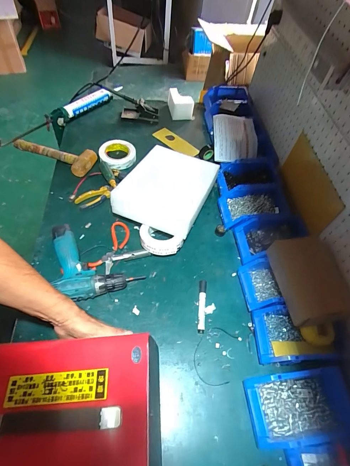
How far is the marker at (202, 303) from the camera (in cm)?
65.3
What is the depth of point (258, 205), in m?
0.775
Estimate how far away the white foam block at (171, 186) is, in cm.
79.0
